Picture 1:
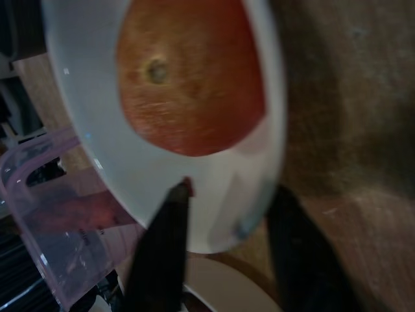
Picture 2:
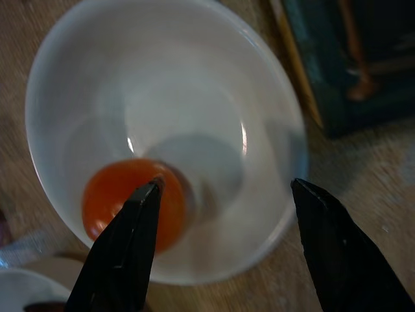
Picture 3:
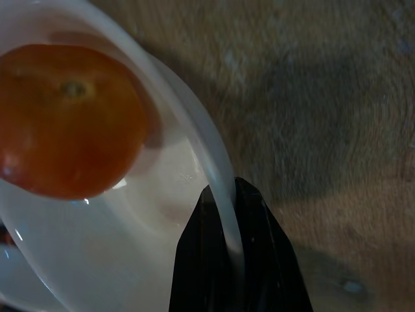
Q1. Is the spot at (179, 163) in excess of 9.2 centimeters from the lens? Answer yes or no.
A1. yes

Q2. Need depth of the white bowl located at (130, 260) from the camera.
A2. 15.5 centimeters

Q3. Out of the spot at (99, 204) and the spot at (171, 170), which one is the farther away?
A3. the spot at (99, 204)

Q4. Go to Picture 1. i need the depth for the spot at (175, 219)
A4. 8.5 centimeters

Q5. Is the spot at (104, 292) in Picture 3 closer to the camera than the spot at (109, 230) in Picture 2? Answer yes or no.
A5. no

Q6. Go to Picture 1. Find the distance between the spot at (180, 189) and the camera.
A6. 9.4 centimeters

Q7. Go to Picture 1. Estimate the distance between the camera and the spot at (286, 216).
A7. 8.1 centimeters

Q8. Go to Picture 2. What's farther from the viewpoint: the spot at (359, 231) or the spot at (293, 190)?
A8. the spot at (293, 190)

